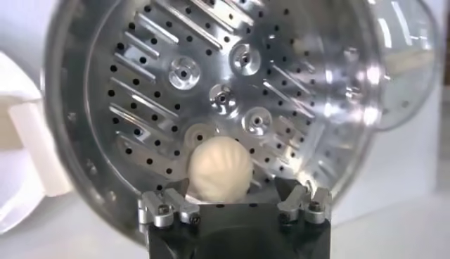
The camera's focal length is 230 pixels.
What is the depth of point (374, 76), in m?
0.226
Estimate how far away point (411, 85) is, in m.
0.515
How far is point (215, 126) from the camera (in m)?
0.268
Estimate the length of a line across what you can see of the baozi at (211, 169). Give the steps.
True size ≈ 7.5 cm
Edges: (188, 168), (252, 171)
Apparent size = √((252 − 188)² + (171 − 168)²) = 64 px
